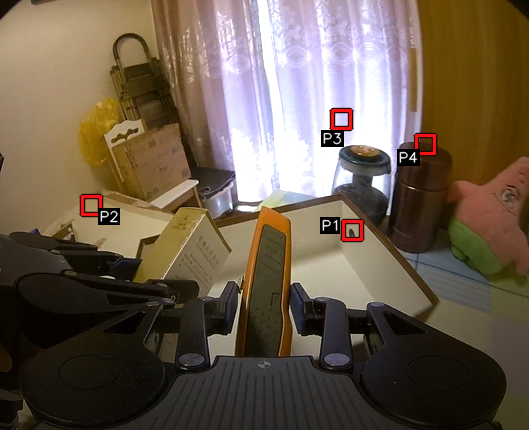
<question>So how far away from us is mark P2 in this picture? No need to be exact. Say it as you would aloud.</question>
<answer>one hundred forty-seven centimetres</answer>
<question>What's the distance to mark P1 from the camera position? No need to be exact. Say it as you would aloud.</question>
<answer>thirty-nine centimetres</answer>
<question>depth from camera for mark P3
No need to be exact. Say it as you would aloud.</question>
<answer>one hundred twenty-five centimetres</answer>
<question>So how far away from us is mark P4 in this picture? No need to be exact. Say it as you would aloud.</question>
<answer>thirty-seven centimetres</answer>
